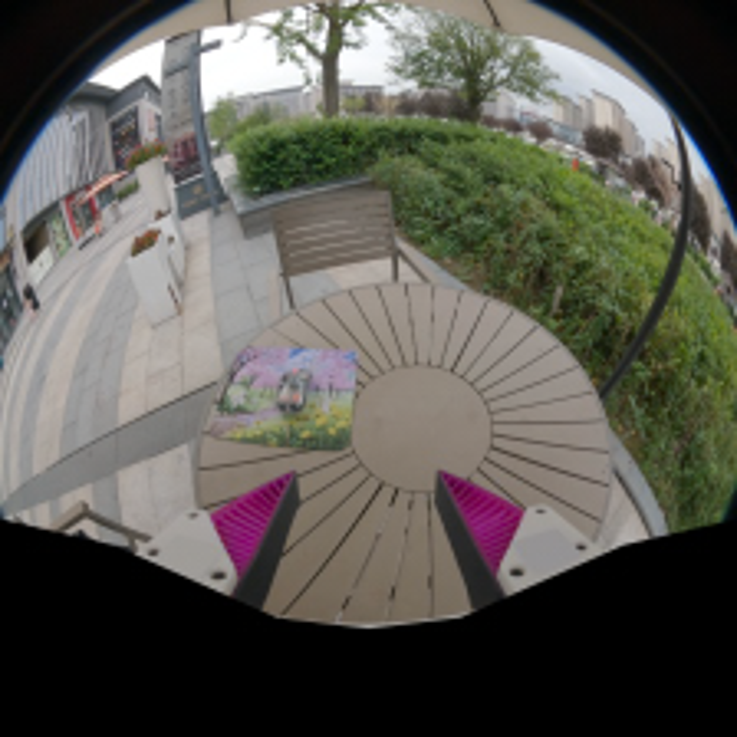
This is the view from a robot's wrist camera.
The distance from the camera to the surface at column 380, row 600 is 0.30 meters.
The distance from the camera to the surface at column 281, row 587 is 0.31 meters.
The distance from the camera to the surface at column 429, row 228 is 2.28 meters.
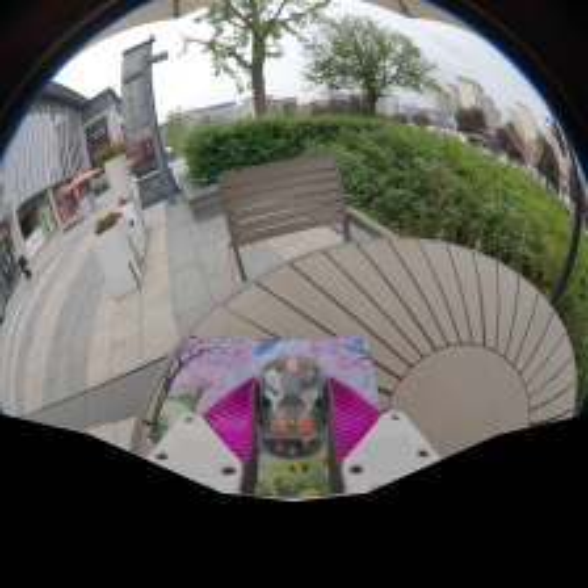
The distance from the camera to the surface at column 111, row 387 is 1.03 meters.
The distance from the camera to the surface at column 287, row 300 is 0.36 meters.
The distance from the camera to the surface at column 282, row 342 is 0.30 meters.
